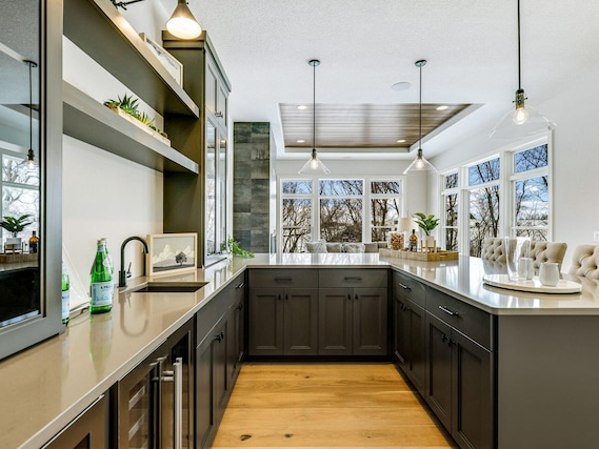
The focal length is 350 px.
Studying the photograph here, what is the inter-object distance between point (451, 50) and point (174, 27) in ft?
8.42

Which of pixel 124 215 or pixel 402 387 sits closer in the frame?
pixel 124 215

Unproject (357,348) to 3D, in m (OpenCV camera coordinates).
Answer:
(0.50, 1.07, 2.99)

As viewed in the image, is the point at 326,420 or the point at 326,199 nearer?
the point at 326,420

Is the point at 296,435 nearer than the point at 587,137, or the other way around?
the point at 296,435

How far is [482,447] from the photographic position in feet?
5.01

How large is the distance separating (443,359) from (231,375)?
1.34m

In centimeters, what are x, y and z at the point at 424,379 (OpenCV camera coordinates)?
(80, 99, 222)

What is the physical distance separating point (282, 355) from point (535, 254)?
223 cm

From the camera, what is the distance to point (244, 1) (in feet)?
8.07

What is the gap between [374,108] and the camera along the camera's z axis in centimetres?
506

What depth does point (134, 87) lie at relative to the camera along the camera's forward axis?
195 cm

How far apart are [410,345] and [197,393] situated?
164 cm

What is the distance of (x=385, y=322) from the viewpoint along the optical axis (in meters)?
2.99

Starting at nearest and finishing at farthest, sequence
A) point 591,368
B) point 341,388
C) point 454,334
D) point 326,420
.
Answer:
point 591,368 < point 454,334 < point 326,420 < point 341,388

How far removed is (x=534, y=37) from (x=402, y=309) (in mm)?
2510

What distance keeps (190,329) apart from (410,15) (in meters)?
2.66

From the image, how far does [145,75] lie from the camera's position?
179 centimetres

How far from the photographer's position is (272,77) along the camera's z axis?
12.1 ft

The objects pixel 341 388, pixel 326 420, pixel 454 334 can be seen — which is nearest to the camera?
pixel 454 334

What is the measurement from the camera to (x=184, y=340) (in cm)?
134

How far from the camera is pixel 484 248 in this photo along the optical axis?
3.57 meters

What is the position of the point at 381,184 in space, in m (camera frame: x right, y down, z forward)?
(1.99, -0.97, 8.46)
